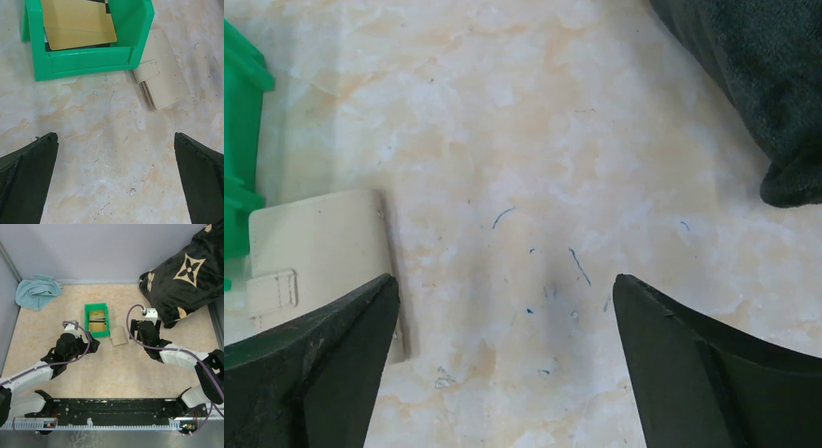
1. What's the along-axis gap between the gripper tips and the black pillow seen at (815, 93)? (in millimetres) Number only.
80
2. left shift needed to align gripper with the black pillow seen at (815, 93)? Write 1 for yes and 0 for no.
0
